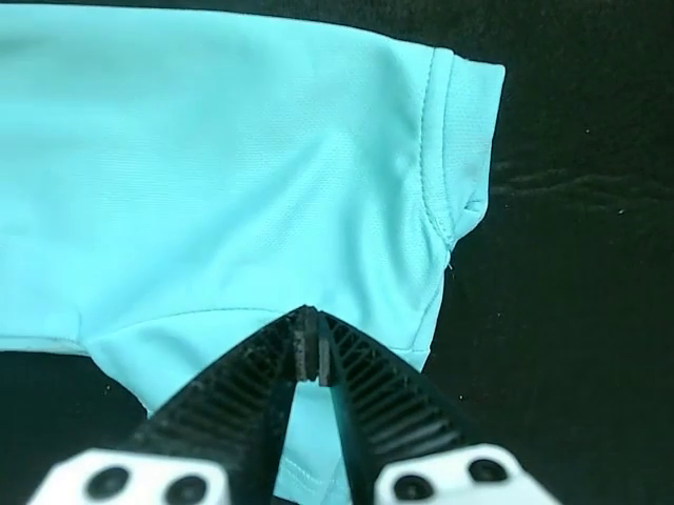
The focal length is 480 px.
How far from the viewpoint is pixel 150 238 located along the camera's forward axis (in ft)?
0.672

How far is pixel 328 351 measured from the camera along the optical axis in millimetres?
117

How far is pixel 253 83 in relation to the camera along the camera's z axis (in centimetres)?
19.2

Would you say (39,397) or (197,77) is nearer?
(197,77)

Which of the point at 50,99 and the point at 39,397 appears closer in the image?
the point at 50,99

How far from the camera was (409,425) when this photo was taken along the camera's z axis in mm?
89

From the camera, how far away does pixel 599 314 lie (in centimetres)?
22.9

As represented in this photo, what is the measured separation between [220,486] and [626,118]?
0.214m

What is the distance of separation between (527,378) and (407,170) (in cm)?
12.6

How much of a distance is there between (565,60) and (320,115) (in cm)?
10.3

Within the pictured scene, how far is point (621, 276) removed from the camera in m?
0.224

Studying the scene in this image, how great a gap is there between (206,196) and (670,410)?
0.253m

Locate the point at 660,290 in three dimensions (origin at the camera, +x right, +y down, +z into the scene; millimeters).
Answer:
(155, 22, 226)

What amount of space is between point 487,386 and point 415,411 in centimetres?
16.5

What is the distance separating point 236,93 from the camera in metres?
0.193

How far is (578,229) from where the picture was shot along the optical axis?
0.218 metres

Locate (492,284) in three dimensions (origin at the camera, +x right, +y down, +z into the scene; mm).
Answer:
(76, 19, 225)

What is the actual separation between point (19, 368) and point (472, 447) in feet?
0.818

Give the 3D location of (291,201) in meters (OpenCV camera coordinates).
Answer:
(-0.017, -0.018, 0.199)

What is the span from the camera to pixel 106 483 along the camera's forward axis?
7.4 cm
